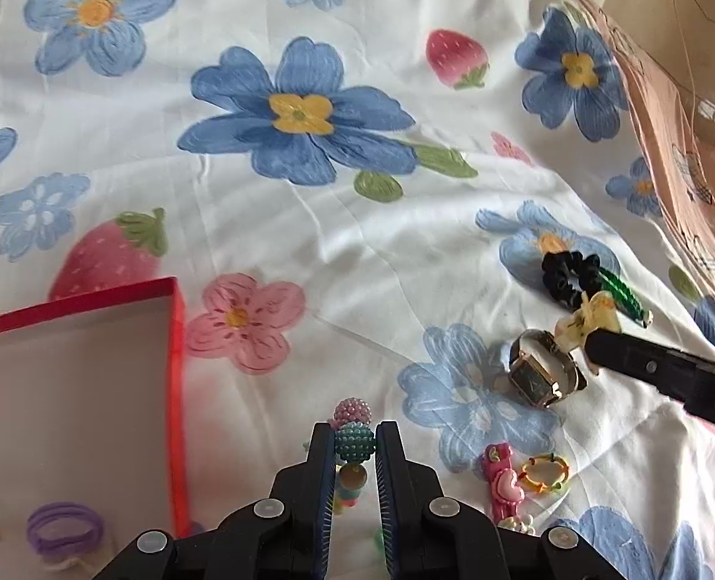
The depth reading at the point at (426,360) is 9.4 inches.
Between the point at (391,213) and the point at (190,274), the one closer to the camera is the point at (190,274).
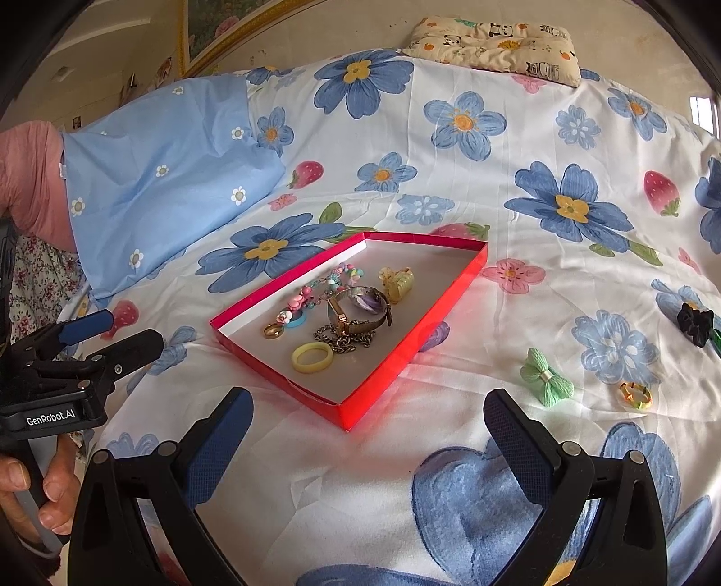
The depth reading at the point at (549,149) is 16.8 inches.
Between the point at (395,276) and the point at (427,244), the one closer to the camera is the point at (395,276).
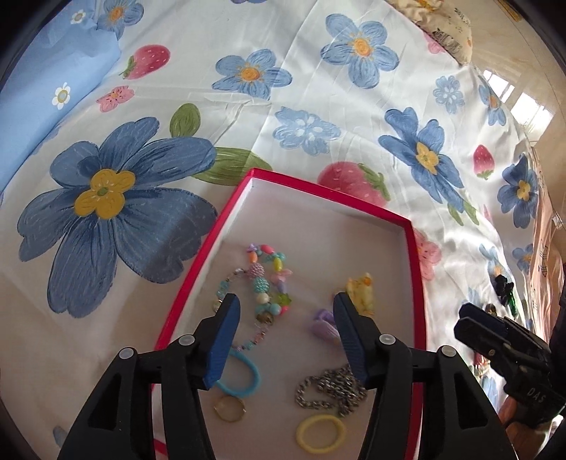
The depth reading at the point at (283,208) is 9.7 inches.
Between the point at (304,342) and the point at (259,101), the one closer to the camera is the point at (304,342).
